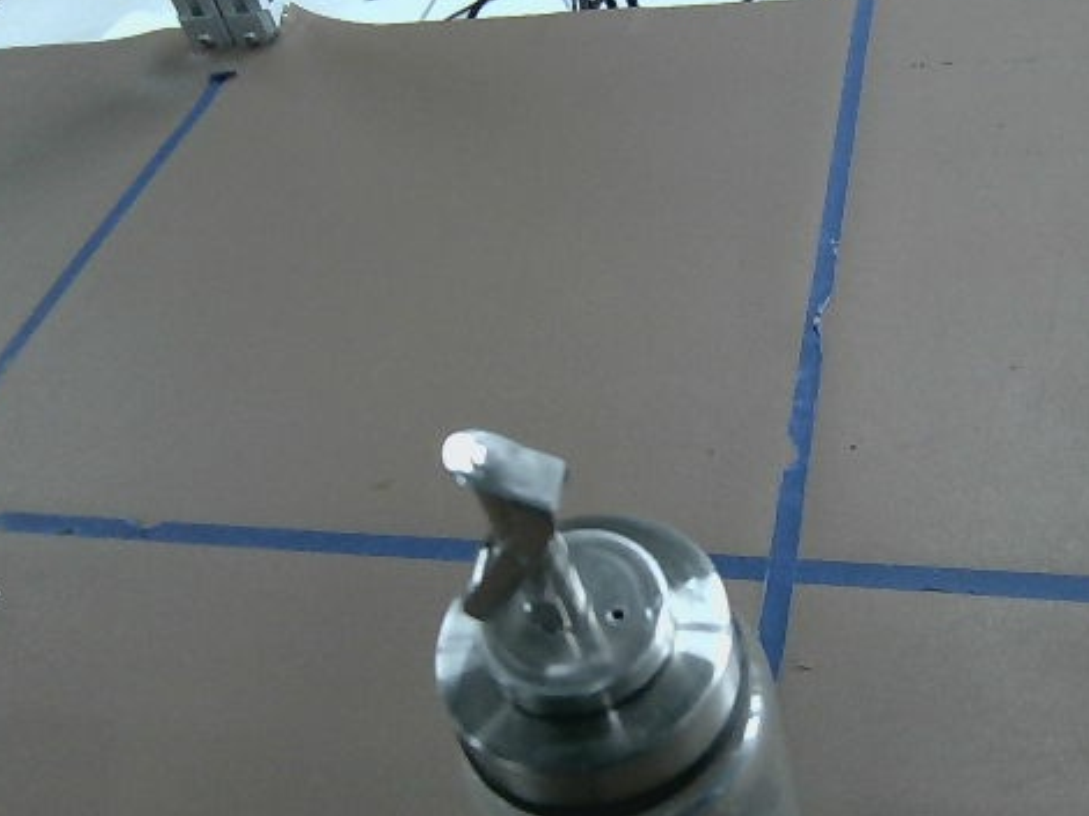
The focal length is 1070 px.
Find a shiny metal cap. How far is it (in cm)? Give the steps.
Pixel: (589, 647)
Endpoints: (442, 621), (732, 631)
Apparent size = sqrt((732 - 442)**2 + (631 - 621)**2) = 290 px
Real size ~ 4.9 cm
Distance = focal length * real size / apparent size = 1070 * 4.9 / 290 = 18.1 cm
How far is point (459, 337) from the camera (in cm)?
48.6
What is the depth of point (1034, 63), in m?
0.556
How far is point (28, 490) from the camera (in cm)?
46.3
